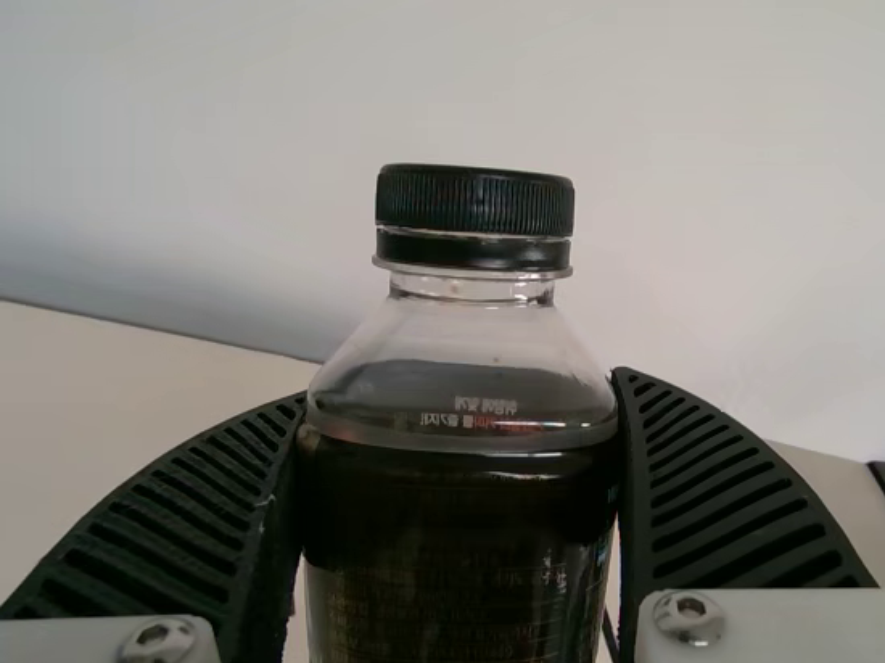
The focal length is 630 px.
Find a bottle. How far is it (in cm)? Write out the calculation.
Location: (457, 612)
Opposite edges: (296, 468), (617, 468)
Apparent size = 617 - 296 = 321 px
Actual size ≈ 5.3 cm
Distance from the camera = focal length · actual size / apparent size = 630 · 5.3 / 321 = 10.4 cm
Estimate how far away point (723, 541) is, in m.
0.084
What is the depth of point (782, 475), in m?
0.094
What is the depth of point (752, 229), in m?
0.691
